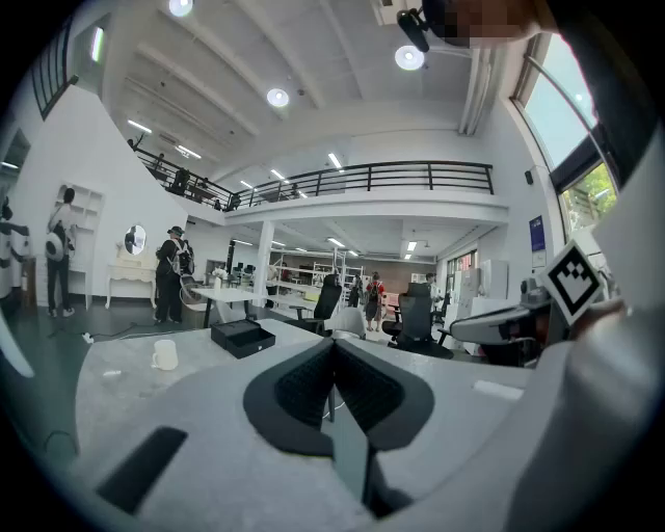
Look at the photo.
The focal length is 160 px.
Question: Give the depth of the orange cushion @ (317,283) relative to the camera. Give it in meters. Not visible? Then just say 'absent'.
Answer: absent

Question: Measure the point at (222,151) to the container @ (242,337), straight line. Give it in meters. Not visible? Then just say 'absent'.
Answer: approx. 7.93 meters

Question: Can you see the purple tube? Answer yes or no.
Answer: no

